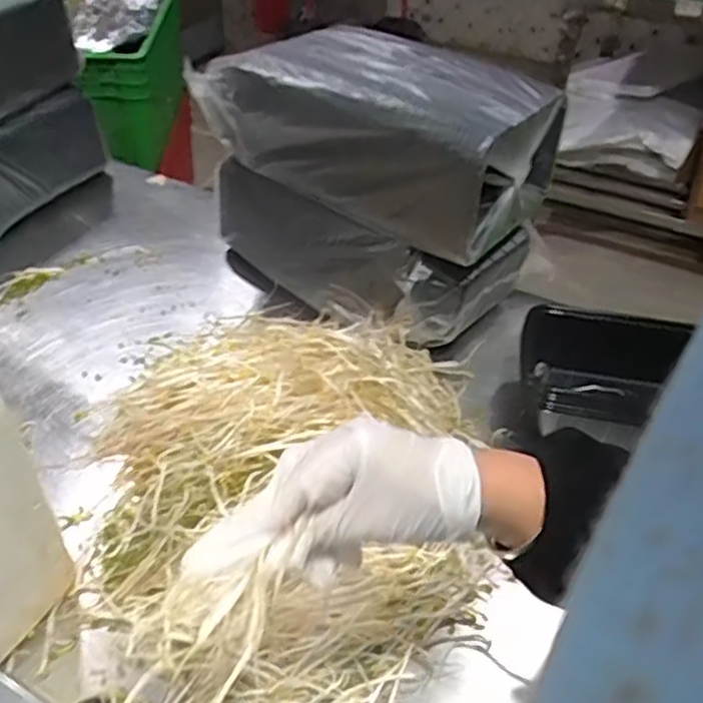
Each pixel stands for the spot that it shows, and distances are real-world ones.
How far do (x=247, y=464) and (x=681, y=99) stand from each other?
2315 mm

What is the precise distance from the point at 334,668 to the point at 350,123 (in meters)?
0.449

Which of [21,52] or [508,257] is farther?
[21,52]

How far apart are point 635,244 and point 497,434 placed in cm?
207.5

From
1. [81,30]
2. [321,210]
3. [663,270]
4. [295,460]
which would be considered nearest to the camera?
[295,460]

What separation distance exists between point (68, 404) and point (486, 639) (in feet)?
1.414

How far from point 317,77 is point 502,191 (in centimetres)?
20.0

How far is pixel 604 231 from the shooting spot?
8.367ft

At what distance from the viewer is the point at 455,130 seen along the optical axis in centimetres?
58.9

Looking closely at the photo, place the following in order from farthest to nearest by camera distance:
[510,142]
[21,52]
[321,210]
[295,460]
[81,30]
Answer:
[81,30]
[21,52]
[321,210]
[510,142]
[295,460]

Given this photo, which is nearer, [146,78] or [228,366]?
[228,366]

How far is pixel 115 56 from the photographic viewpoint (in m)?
1.484

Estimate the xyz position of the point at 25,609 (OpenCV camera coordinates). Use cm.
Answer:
(-22.6, 17.9, 49.0)

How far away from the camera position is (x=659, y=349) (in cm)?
66.7

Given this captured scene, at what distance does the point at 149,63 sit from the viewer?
63.89 inches

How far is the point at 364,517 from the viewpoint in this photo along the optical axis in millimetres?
337

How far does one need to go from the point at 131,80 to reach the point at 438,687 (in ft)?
4.876

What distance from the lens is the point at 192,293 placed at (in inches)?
31.68

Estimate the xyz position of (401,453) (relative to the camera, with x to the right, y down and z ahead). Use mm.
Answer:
(24, 49, 338)

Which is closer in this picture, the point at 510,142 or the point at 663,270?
the point at 510,142

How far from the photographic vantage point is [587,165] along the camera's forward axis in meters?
2.545

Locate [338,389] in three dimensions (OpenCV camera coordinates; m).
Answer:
(-0.010, 0.031, 0.584)

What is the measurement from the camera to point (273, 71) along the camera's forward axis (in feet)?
2.162
